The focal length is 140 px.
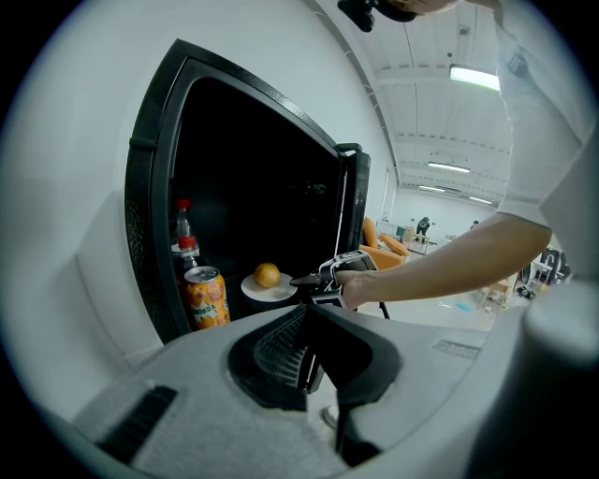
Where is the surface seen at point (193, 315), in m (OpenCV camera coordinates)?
(-0.158, 0.116, 0.165)

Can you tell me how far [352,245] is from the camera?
34.2 cm

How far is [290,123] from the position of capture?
16.6 centimetres

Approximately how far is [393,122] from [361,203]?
10.518ft

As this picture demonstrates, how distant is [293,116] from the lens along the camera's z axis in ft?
0.539

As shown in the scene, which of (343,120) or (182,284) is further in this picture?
(343,120)

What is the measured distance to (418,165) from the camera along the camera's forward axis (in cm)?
317.0

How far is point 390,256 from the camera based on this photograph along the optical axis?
1288 mm

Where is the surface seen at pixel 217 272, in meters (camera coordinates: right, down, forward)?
(-0.128, 0.055, 0.200)

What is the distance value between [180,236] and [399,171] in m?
5.540

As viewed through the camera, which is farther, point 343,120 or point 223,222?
point 343,120

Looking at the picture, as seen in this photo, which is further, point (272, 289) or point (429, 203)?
point (429, 203)

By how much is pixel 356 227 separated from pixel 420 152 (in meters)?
4.226

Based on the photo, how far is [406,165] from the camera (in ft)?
11.142

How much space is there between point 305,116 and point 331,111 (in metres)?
1.077

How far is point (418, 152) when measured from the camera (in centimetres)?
259.9

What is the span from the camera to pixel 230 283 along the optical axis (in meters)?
0.418

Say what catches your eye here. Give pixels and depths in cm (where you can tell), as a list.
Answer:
- bottle (183, 224): 23.1 cm
- open black fridge (254, 167)
